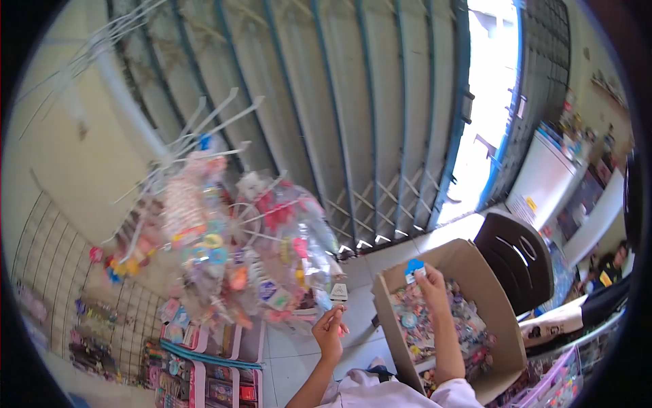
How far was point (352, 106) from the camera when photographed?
0.796 metres

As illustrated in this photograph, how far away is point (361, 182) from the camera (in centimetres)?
103.9

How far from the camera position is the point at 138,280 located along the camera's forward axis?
58.2cm

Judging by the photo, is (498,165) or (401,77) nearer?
(401,77)

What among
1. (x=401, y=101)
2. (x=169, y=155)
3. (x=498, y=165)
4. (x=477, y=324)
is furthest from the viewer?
(x=498, y=165)

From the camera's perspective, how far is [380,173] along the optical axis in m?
1.001

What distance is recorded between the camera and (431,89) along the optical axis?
2.350 feet

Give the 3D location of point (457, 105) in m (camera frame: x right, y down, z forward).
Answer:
(0.632, -0.437, 0.751)

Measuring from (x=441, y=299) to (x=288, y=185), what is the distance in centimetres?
45.2

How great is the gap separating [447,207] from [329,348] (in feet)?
5.568

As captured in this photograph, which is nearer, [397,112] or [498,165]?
[397,112]

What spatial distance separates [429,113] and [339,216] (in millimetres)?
727

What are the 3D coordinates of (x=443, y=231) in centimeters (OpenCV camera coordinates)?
(92.7, 24.3, 139.1)

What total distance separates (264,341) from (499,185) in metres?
2.076

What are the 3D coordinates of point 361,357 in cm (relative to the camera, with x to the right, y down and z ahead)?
(22.3, 88.7, 91.6)

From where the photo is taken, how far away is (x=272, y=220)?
48.0 centimetres

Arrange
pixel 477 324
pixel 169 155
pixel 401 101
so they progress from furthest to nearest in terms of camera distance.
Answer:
pixel 401 101 → pixel 477 324 → pixel 169 155

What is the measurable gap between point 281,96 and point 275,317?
2.349 ft

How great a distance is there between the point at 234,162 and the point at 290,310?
641 mm

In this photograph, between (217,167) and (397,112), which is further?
(397,112)

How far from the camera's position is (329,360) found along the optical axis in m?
0.317

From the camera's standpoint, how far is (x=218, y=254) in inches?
9.27

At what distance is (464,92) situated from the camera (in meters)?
0.695
